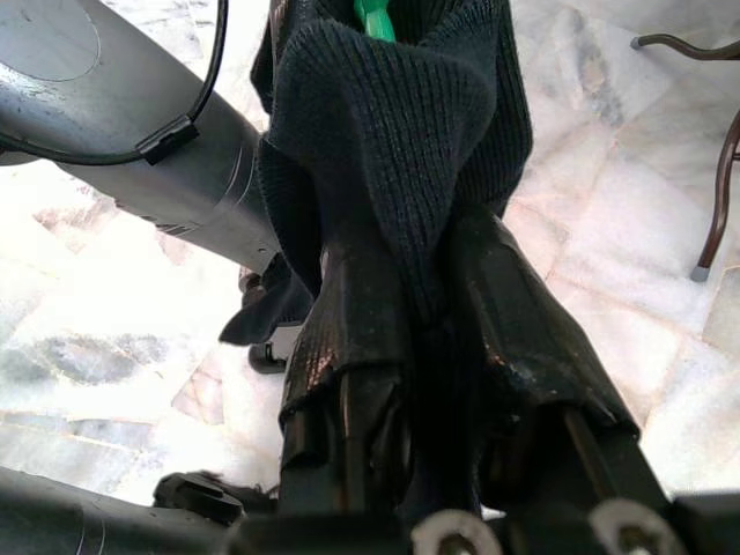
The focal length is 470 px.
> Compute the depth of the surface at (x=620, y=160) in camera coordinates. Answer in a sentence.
It's roughly 96.2 cm from the lens.
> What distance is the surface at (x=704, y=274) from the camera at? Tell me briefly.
85.2 cm or so.
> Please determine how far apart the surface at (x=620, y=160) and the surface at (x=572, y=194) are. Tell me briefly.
About 14.0 cm.
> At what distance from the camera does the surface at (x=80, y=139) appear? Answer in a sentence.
Its depth is about 21.4 cm.
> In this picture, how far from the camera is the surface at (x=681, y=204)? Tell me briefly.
Estimated at 92.0 cm.
